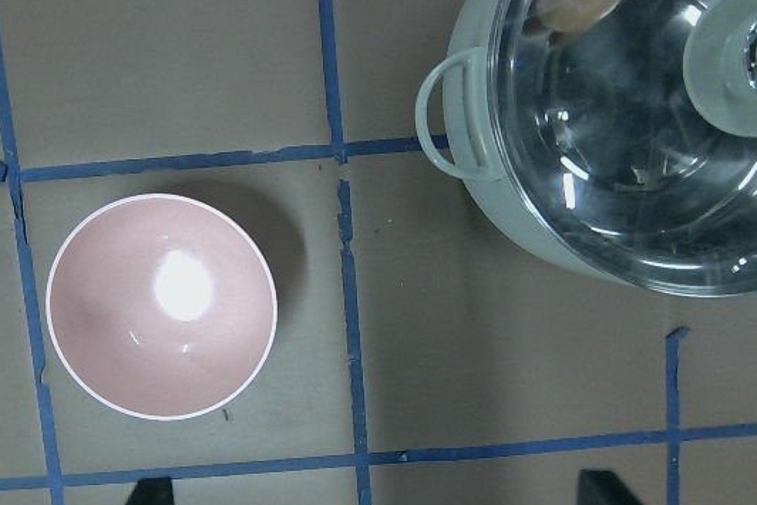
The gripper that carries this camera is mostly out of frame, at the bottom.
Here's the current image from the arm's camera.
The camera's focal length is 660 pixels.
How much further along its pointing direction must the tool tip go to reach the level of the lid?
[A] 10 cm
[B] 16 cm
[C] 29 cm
C
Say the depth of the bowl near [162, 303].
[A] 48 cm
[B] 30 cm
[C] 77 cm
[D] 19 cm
A
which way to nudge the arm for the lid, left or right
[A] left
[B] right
B
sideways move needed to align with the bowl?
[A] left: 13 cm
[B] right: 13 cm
A
